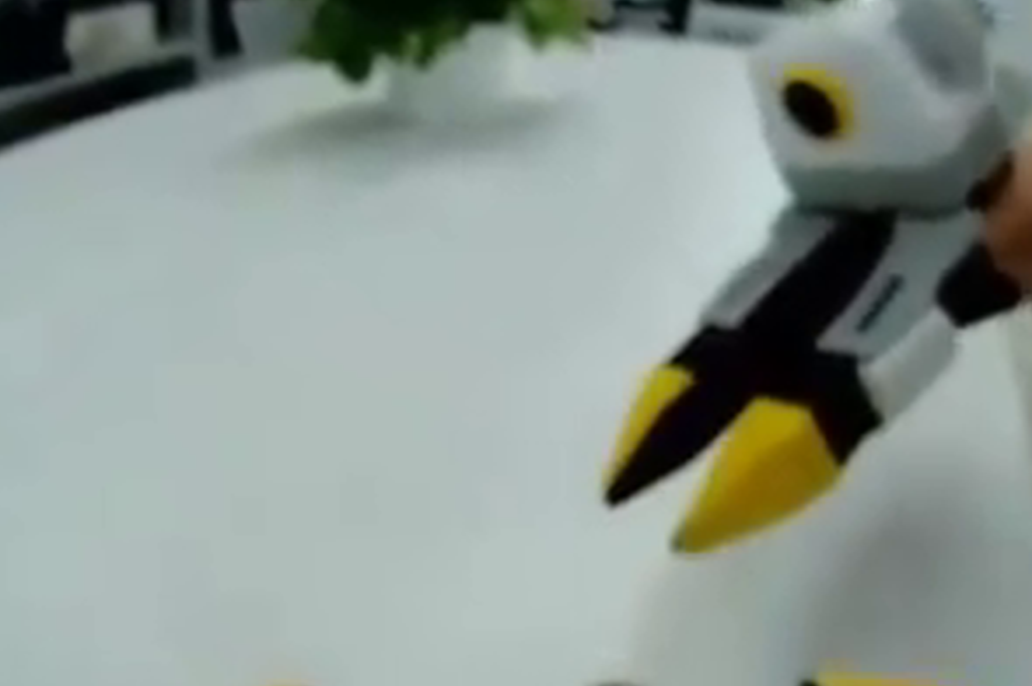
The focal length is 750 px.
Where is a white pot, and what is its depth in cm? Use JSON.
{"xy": [474, 75], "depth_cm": 80.6}
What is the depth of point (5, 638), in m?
0.213
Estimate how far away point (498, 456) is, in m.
0.334
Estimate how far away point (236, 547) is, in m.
0.273
